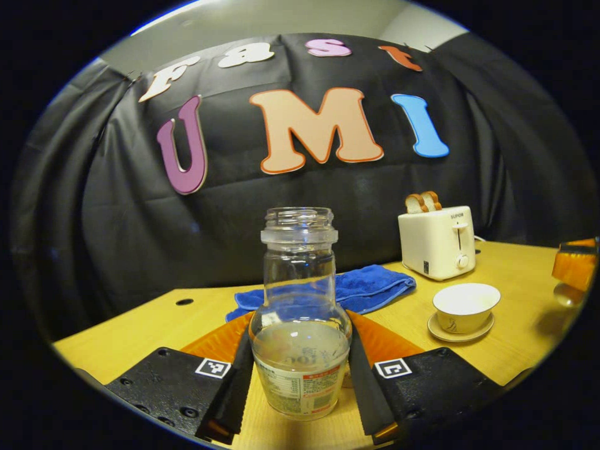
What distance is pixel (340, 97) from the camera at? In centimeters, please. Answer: About 51.8cm from the camera.
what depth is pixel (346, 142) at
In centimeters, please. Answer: 52.7cm.
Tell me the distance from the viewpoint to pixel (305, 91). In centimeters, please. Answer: It's 51.8cm away.
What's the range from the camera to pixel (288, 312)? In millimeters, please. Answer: The depth is 97mm.
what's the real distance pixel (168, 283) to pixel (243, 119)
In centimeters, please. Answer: That's roughly 66.0cm.
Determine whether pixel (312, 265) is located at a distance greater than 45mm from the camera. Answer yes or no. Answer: Yes
